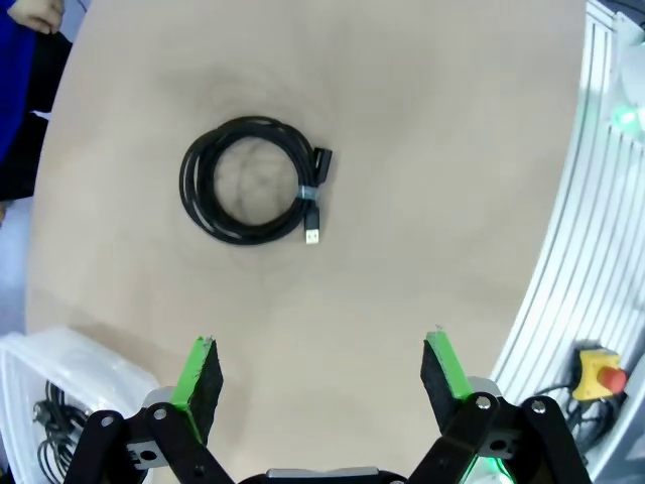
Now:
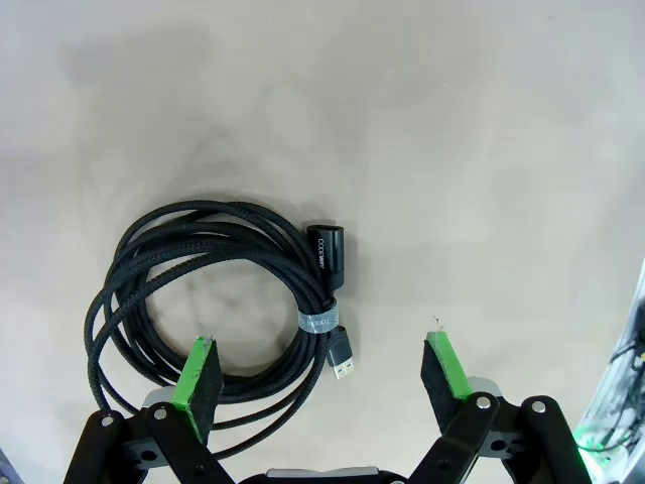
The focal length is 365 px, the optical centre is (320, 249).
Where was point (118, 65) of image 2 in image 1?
[248, 47]
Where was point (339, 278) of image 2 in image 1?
[323, 175]
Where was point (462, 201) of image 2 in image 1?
[399, 158]
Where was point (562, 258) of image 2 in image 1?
[464, 215]
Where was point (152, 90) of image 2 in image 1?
[261, 64]
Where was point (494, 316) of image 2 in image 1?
[411, 237]
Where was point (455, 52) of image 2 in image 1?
[411, 83]
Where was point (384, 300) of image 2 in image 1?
[345, 202]
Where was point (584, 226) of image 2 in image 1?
[482, 198]
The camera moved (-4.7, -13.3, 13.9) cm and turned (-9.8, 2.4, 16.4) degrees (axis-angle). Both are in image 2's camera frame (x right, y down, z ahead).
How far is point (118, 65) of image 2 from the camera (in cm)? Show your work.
Match in image 1: (248, 47)
Lens distortion: too large to triangulate
Depth ≈ 14.7 cm
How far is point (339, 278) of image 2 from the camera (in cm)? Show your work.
Match in image 1: (323, 175)
Lens distortion: small
Corrected for the turn = (323, 175) rotated by (9.8, -2.4, -16.4) degrees = (276, 112)
Parallax in y = 112 − 278 = -166 px
Pixels from centre = 112 − 249 = -137 px
Depth = (focal length × move down − pixels from centre × move ahead) / parallax = (365 × (-13.3) − (-137) × 13.9) / (-166) = (-4854.5 − (-1904.3)) / (-166) = -2950.2 / (-166) = 17.8 cm
